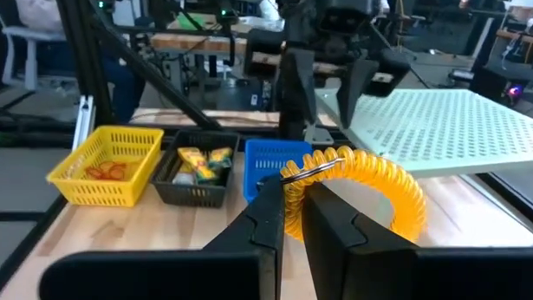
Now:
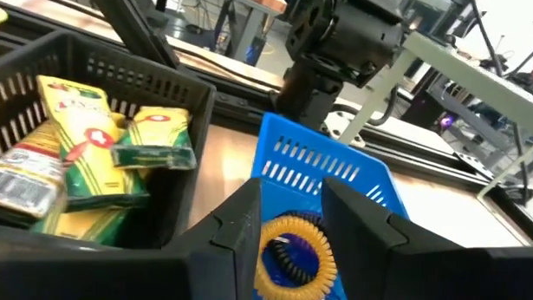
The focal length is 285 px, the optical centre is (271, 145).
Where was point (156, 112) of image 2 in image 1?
[217, 151]
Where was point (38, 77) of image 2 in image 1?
[178, 149]
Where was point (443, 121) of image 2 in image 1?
[511, 92]
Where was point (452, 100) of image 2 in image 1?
[518, 66]
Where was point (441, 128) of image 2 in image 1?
[511, 100]
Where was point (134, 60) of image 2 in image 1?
[204, 133]
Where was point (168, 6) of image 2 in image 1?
[218, 71]
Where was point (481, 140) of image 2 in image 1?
out of view
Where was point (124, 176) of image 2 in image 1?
[210, 172]
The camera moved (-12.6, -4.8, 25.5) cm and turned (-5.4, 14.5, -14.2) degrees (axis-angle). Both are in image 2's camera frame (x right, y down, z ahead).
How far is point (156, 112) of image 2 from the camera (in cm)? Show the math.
Match in image 1: (217, 151)
Lens distortion: small
Without the rotation = (217, 151) rotated by (5.4, -14.5, 14.2) degrees = (141, 99)
Disparity in x = 141 − 156 = -15 px
Pixels from centre = 141 − 271 = -130 px
Depth = (focal length × move right − pixels from centre × move ahead) ÷ disparity = (285 × (-12.6) − (-130) × 25.5) ÷ (-15) = (-3591 − (-3315)) ÷ (-15) = -276 ÷ (-15) = 18.4 cm
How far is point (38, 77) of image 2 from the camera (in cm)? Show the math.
Match in image 1: (178, 149)
Lens distortion: small
Without the rotation = (178, 149) rotated by (5.4, -14.5, 14.2) degrees = (94, 85)
Disparity in x = 94 − 38 = 56 px
Pixels from centre = 94 − 271 = -177 px
Depth = (focal length × move right − pixels from centre × move ahead) ÷ disparity = (285 × (-12.6) − (-177) × 25.5) ÷ 56 = (-3591 − (-4513.5)) ÷ 56 = 922.5 ÷ 56 = 16.5 cm
